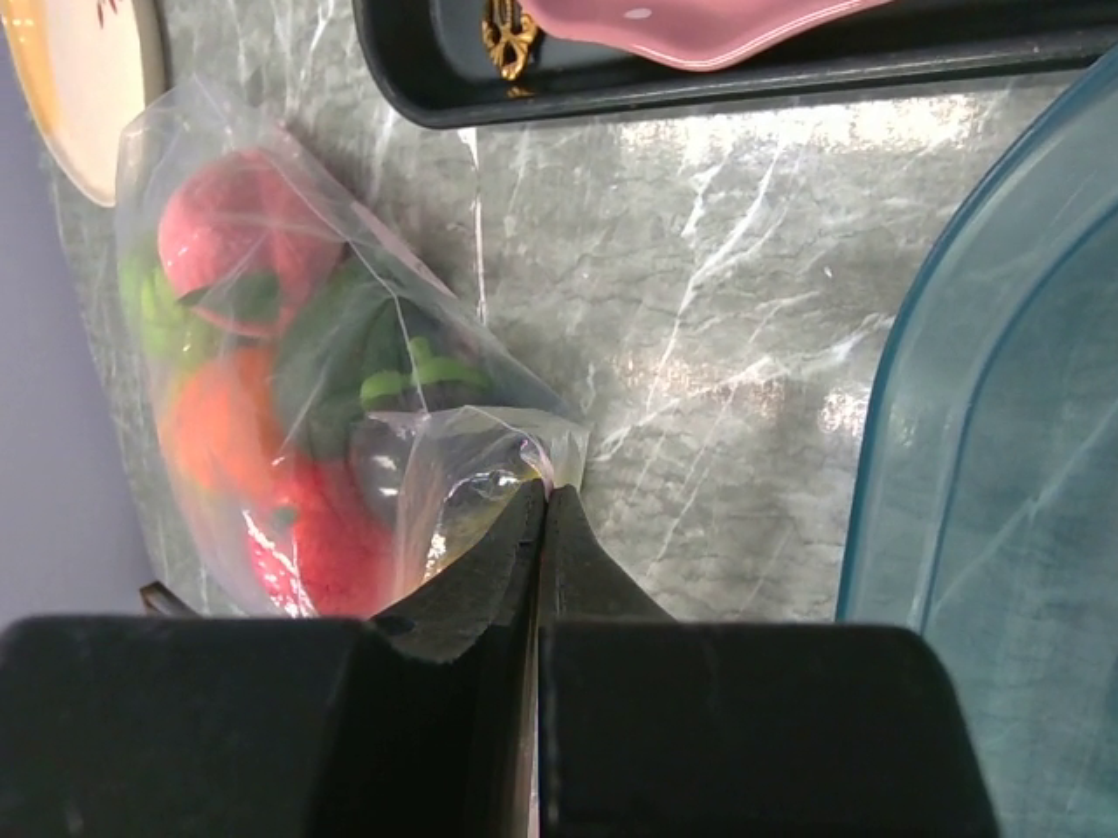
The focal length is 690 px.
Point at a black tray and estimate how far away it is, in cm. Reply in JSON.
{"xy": [421, 44], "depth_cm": 23.9}
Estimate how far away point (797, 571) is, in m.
0.216
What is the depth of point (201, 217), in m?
0.277
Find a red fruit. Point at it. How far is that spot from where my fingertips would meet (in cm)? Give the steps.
Where the fingertips would meet: pixel (547, 500), depth ≈ 14.9 cm
Red fruit: pixel (320, 550), depth ≈ 26.3 cm
Forward = object depth − fingertip depth = 26.3 − 14.9 = 11.4 cm
Right of the fingertips ≈ -9.2 cm
Down from the fingertips ≈ 3.4 cm
Distance = √(forward² + right² + down²) = √(11.4² + (-9.2)² + 3.4²) = 15.0 cm
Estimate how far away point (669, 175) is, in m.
0.203
